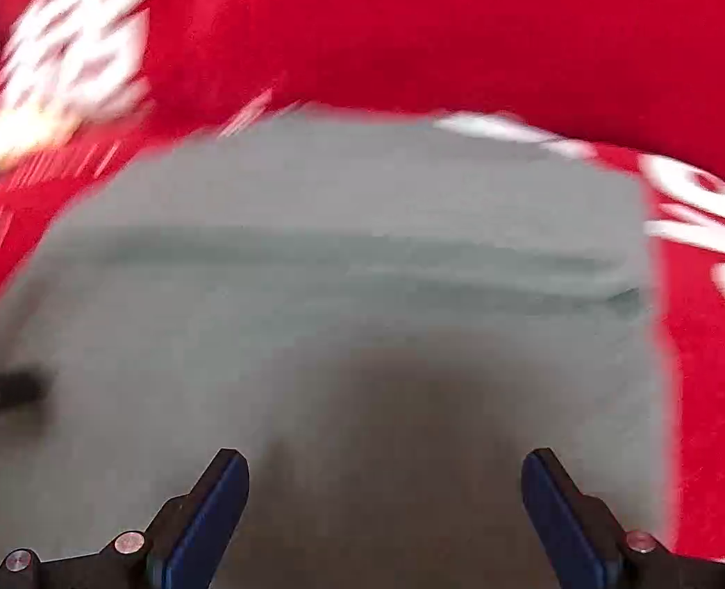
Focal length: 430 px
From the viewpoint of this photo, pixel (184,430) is 155 mm away.
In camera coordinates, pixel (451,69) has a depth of 324 mm.
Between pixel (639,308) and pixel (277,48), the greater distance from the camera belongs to pixel (277,48).
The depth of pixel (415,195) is 238 mm.
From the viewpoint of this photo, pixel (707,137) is 261 mm away.
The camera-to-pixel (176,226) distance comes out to 256 mm.
